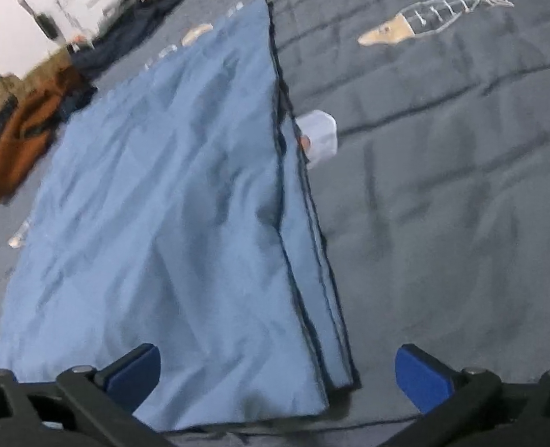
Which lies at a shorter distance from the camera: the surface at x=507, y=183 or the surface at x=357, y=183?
surface at x=507, y=183
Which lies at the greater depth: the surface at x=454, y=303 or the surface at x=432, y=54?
surface at x=432, y=54
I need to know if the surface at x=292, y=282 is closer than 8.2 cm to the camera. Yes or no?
no
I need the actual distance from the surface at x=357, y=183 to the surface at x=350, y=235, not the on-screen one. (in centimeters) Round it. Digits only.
3
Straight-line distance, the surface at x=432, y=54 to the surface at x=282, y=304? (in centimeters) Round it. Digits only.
20
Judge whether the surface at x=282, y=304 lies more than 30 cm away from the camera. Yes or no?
no
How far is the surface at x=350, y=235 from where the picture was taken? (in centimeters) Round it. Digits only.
19
